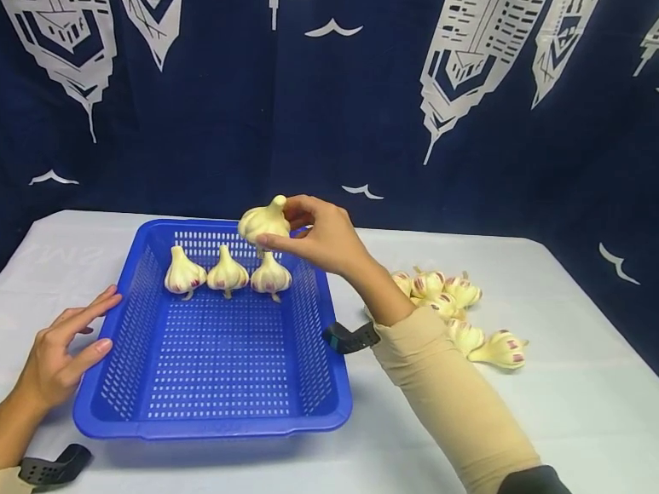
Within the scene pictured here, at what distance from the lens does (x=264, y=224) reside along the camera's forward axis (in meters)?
0.453

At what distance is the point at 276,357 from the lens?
1.836 ft

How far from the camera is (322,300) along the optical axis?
537mm

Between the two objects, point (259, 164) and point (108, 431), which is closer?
point (108, 431)

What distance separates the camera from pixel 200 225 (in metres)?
0.615

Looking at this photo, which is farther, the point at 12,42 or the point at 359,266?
the point at 12,42

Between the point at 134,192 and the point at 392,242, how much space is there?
513mm

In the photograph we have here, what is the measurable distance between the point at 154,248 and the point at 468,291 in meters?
0.492

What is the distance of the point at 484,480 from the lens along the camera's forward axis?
0.346m

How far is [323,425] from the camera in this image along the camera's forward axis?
1.308 ft

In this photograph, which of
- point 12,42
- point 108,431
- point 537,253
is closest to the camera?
point 108,431

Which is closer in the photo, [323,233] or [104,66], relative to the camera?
[323,233]

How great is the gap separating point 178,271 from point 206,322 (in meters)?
0.092

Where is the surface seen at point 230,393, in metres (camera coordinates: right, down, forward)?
(-0.124, 0.203, 0.505)

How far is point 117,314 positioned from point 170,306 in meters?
0.141

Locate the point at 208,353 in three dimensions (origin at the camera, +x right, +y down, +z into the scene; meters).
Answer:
(-0.163, 0.160, 0.540)

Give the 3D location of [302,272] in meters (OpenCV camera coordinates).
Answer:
(-0.044, 0.045, 0.639)

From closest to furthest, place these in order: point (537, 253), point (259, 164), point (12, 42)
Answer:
point (12, 42), point (259, 164), point (537, 253)

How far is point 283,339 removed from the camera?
1.923 ft

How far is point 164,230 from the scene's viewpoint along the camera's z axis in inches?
23.52

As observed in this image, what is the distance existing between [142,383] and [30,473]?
0.139 meters

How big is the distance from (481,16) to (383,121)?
206 mm

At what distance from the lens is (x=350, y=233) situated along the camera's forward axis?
43.8cm
